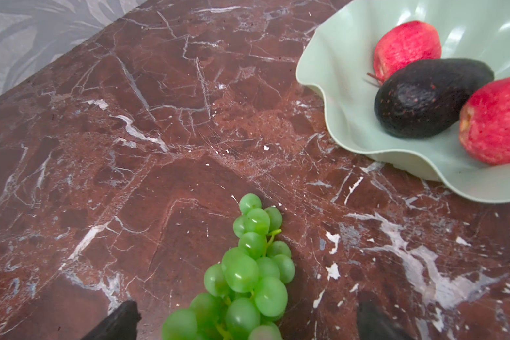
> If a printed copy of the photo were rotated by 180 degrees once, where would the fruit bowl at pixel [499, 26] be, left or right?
left
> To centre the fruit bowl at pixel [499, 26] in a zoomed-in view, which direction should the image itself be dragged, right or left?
left
